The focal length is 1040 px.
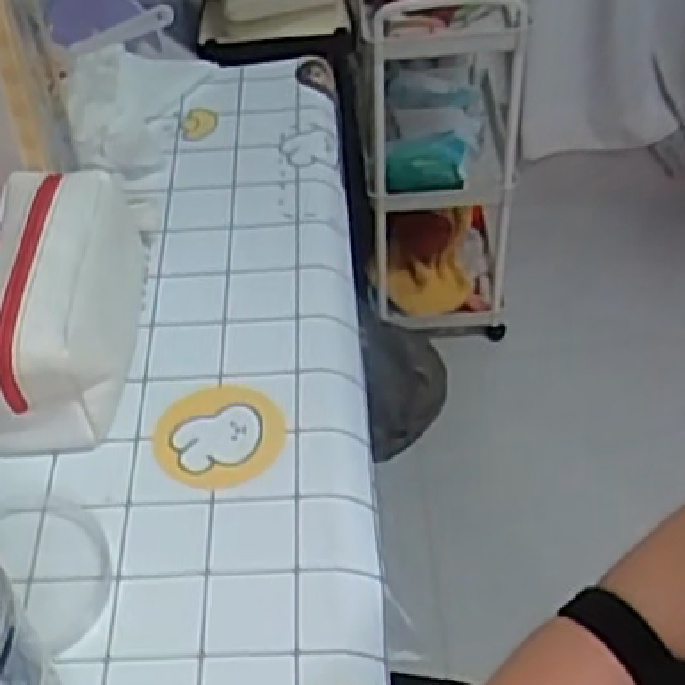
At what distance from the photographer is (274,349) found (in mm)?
693

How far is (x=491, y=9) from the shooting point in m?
1.426

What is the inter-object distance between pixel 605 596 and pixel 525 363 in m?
1.483

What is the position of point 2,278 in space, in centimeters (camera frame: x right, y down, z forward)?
(-20.6, -3.9, 62.5)

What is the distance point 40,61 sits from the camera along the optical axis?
28.47 inches

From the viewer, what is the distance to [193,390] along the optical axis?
0.665 metres

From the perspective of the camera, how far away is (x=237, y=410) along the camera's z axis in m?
0.654

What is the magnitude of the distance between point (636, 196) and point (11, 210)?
1.542 metres

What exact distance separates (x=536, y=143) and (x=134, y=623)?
160.6 centimetres

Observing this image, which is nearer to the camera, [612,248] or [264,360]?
[264,360]

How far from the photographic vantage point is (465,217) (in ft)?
6.001

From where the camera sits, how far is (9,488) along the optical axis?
615 mm

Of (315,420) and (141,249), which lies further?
(141,249)

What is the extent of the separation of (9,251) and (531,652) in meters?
0.396

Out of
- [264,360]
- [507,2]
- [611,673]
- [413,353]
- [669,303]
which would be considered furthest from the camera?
[669,303]

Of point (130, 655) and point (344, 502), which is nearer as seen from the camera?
point (130, 655)

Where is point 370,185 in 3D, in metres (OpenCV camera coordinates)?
(0.042, -0.237, 1.605)

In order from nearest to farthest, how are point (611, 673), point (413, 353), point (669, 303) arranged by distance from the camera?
1. point (611, 673)
2. point (413, 353)
3. point (669, 303)

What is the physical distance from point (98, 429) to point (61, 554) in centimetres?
8.7

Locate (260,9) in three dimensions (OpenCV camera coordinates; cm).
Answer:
(-10.9, -43.6, 139.2)

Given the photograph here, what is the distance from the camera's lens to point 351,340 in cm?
71.0

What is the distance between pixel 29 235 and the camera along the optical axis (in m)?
0.656

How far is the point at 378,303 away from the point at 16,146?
1044mm
